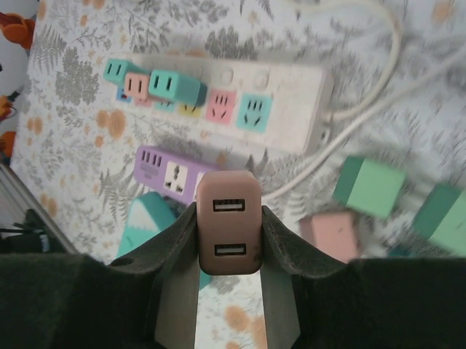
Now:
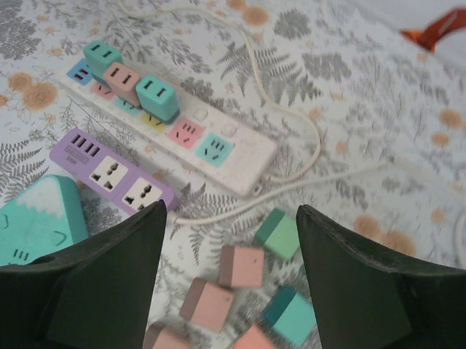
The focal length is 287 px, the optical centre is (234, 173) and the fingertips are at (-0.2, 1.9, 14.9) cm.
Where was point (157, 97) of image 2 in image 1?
[168, 91]
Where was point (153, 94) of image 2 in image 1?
[163, 90]
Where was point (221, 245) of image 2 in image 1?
[304, 213]
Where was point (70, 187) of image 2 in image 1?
[154, 201]
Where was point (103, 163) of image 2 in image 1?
[168, 170]
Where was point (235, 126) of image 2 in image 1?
[266, 71]
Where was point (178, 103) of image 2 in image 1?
[198, 79]
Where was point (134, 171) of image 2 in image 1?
[192, 168]
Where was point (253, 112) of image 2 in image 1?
[290, 34]
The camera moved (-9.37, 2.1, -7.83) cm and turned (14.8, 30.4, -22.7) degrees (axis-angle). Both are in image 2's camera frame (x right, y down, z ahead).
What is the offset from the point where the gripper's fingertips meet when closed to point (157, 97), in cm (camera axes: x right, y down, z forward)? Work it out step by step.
Same point in image 1: (168, 91)
Lens distortion: small
Corrected for the turn = (168, 91) rotated by (-14.8, -30.4, 22.7) degrees = (15, 98)
Parallax in x = 15 − 157 = -142 px
Pixels from centre = 15 − 234 = -219 px
Depth = (focal length × move right − pixels from centre × move ahead) ÷ parallax = (287 × (-9.37) − (-219) × (-7.83)) ÷ (-142) = (-2689.19 − 1714.77) ÷ (-142) = -4403.96 ÷ (-142) = 31.0 cm
Right of the camera = (x − centre x) × depth ÷ focal length = (157 − 234) × 31.0 ÷ 287 = -8.3 cm
Down from the camera = (y − centre y) × depth ÷ focal length = (97 − 173) × 31.0 ÷ 287 = -8.2 cm
From the fingertips = (right, down, depth) − fingertips = (-8.3, -8.2, 31.0) − (-0.2, 1.9, 14.9) = (-8.1, -10.1, 16.1) cm
Would the fingertips close on that exact spot? no
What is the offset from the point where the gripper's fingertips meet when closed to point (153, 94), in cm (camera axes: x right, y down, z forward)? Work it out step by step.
Same point in image 1: (163, 90)
Lens distortion: small
Corrected for the turn = (163, 90) rotated by (-14.8, -30.4, 22.7) degrees = (9, 93)
Parallax in x = 9 − 153 = -144 px
Pixels from centre = 9 − 234 = -225 px
Depth = (focal length × move right − pixels from centre × move ahead) ÷ parallax = (287 × (-9.37) − (-225) × (-7.83)) ÷ (-144) = (-2689.19 − 1761.75) ÷ (-144) = -4450.94 ÷ (-144) = 30.9 cm
Right of the camera = (x − centre x) × depth ÷ focal length = (153 − 234) × 30.9 ÷ 287 = -8.7 cm
Down from the camera = (y − centre y) × depth ÷ focal length = (94 − 173) × 30.9 ÷ 287 = -8.5 cm
From the fingertips = (right, down, depth) − fingertips = (-8.7, -8.5, 30.9) − (-0.2, 1.9, 14.9) = (-8.5, -10.4, 16.0) cm
Would the fingertips close on that exact spot? no
